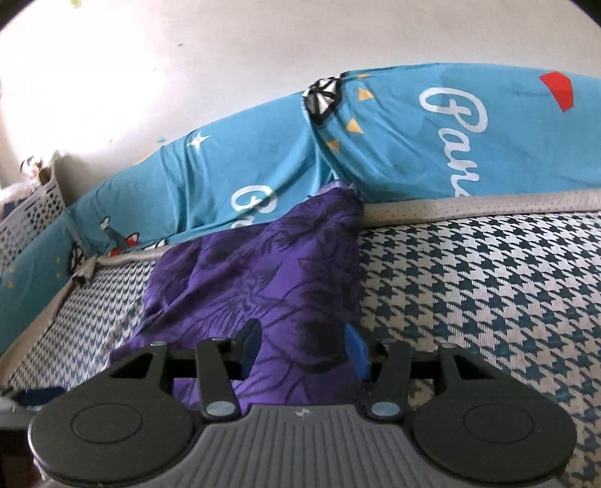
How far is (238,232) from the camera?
0.303m

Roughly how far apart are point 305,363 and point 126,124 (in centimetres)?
62.7

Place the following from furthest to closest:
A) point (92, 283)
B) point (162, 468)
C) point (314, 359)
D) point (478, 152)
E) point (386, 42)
point (92, 283), point (386, 42), point (478, 152), point (314, 359), point (162, 468)

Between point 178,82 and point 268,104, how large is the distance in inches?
8.80

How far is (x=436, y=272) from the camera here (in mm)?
235

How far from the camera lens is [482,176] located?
0.277 metres

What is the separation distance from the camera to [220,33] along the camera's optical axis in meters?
0.341

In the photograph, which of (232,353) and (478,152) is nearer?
(232,353)

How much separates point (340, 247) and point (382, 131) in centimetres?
16.7

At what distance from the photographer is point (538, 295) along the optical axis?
173 millimetres

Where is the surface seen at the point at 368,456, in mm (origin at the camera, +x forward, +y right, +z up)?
(42, 12, -37)

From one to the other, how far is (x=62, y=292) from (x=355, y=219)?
2.198 ft

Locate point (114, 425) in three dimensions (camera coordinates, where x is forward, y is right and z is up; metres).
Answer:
(0.043, -0.041, -0.036)

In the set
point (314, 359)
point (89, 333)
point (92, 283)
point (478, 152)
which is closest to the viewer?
point (314, 359)

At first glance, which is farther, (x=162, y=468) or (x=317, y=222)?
(x=317, y=222)

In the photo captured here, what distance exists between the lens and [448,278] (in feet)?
0.743

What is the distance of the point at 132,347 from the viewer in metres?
0.195

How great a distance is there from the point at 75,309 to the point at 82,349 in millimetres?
154

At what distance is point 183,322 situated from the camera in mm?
227

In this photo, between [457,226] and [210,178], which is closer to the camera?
[457,226]

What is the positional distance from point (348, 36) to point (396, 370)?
0.438 metres

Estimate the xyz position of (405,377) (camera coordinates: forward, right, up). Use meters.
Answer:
(0.070, 0.029, -0.033)

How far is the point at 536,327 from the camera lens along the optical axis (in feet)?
0.513
